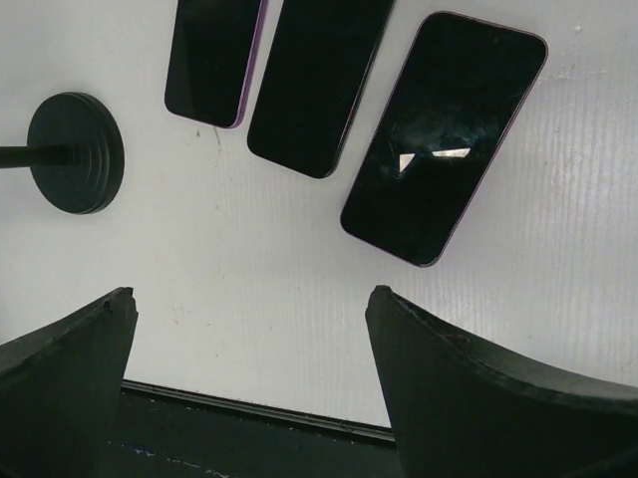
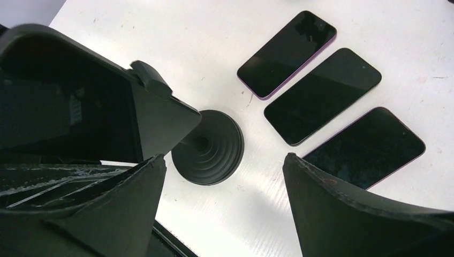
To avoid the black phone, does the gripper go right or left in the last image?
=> Left.
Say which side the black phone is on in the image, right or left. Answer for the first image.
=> Left.
